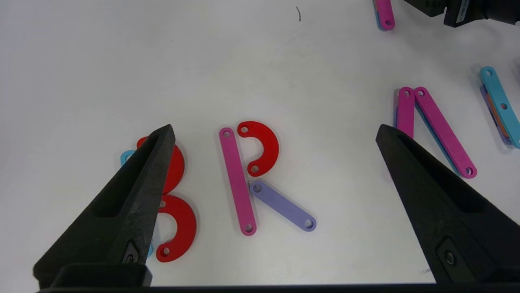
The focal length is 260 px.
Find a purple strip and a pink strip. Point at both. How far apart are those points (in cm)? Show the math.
Purple strip: at (282, 205), depth: about 30.2 cm
Pink strip: at (237, 181), depth: about 30.6 cm
Gap in the image plane: about 6.0 cm
Depth gap = 30.6 - 30.2 = 0.4 cm
Straight-line distance = sqrt(gap in the image plane^2 + depth gap^2) = sqrt(6.0^2 + 0.4^2) = 6.0 cm
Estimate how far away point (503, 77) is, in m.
0.370
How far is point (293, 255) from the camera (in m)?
0.293
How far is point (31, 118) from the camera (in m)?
0.323
